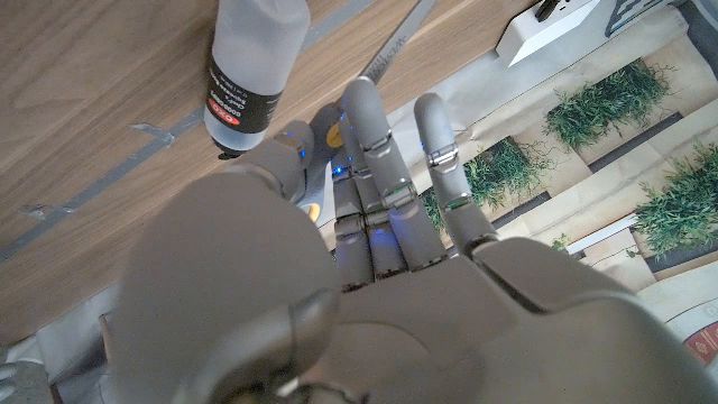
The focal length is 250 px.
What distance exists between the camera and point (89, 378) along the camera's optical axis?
0.599m

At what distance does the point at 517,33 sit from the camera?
42.3 cm

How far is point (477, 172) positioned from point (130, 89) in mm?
500

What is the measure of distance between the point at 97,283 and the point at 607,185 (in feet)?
3.375

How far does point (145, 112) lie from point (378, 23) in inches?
10.23

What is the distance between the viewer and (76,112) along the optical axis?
21.1cm

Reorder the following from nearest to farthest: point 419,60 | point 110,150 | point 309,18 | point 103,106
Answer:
1. point 309,18
2. point 103,106
3. point 110,150
4. point 419,60

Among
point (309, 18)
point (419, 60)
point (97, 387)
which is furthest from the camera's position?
point (97, 387)

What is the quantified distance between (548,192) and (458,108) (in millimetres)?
217

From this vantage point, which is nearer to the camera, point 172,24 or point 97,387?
point 172,24

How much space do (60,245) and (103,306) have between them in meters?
0.349

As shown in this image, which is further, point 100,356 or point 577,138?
point 100,356

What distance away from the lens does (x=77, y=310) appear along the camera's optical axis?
0.614 meters

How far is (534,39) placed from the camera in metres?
0.425

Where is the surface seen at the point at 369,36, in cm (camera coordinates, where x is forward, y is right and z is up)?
(29.7, 1.7, 19.0)

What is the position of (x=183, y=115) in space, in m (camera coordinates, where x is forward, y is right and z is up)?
(0.265, -0.182, 0.093)

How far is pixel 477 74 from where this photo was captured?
501mm

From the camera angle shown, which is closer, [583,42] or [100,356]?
[583,42]

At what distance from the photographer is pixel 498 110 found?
1.583 ft

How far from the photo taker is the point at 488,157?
0.470m

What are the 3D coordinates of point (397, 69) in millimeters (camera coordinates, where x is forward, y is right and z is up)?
(389, 66, 202)

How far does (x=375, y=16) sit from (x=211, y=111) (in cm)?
19.7

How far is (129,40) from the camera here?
185 mm
